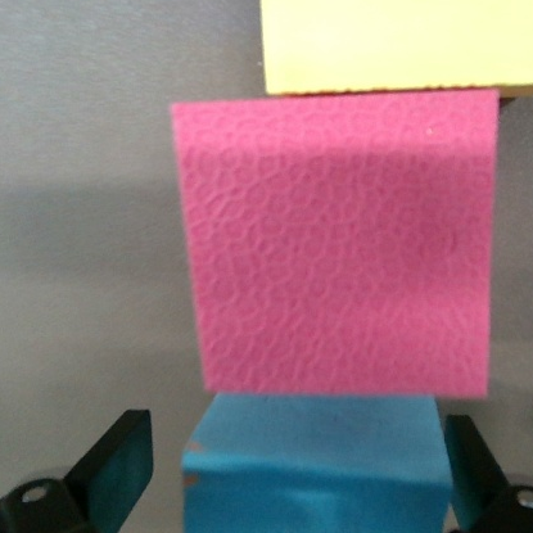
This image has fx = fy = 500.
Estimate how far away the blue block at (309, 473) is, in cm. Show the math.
True size: about 5.9 cm
Edges: (184, 473), (450, 473)
Size in the image = 450 - 184 = 266 px
Depth = focal length * true size / size in the image = 500 * 5.9 / 266 = 11.1 cm
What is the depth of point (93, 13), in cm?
14.6
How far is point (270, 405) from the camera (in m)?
0.13
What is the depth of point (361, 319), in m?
0.10
